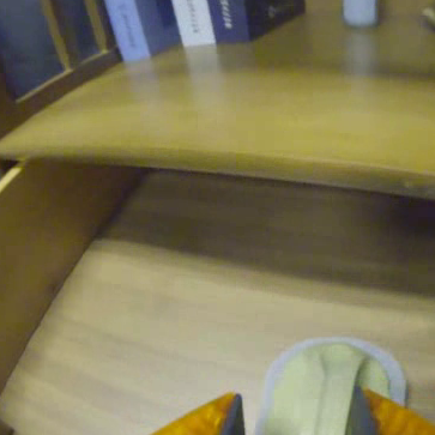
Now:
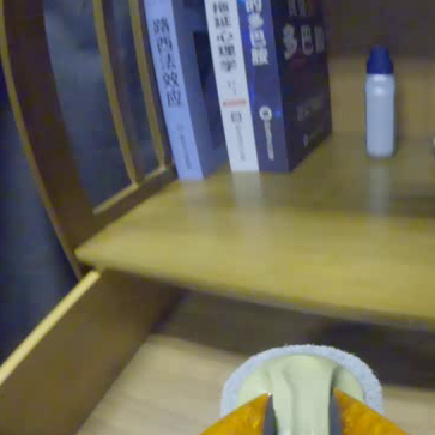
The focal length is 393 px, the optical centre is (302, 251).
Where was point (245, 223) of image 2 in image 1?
[200, 92]
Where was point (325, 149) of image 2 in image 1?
[296, 25]
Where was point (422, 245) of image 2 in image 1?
[418, 101]
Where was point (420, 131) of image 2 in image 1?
[406, 8]
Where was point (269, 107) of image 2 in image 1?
out of view
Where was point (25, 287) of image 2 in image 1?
out of view
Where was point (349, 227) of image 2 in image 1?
[321, 85]
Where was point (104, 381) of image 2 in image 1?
[40, 304]
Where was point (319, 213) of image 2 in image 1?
[283, 75]
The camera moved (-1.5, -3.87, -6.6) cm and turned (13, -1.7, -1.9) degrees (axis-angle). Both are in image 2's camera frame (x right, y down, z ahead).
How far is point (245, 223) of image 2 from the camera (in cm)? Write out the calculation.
In image 1: (200, 92)
Lens distortion: too large to triangulate
Depth ≈ 31.0 cm
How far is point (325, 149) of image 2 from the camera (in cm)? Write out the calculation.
In image 1: (296, 25)
Lens distortion: too large to triangulate
Depth ≈ 44.9 cm
